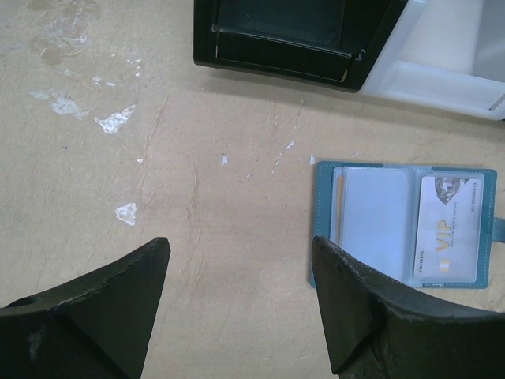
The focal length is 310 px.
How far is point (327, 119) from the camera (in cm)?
25.0
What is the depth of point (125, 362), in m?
0.096
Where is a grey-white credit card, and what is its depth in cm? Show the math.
Position in the image: (451, 200)
Endpoints: (444, 280), (452, 177)
Size in the image = sqrt((452 - 444)^2 + (280 - 177)^2) = 103 px
True size: about 8.8 cm
Distance = focal length * true size / size in the image = 310 * 8.8 / 103 = 26.5 cm
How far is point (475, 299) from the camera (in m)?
0.276
